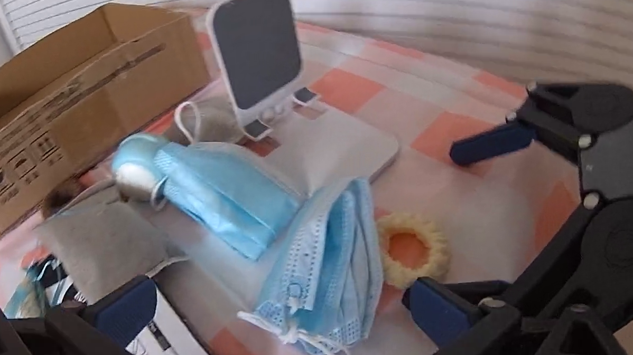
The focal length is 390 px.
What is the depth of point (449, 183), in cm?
23.3
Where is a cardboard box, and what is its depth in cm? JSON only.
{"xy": [58, 107], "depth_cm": 26.8}
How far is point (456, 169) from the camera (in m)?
0.240
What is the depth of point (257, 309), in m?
0.181
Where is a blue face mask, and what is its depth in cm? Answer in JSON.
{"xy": [319, 295], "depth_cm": 16.7}
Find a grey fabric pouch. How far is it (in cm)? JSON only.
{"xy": [102, 240], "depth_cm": 20.6}
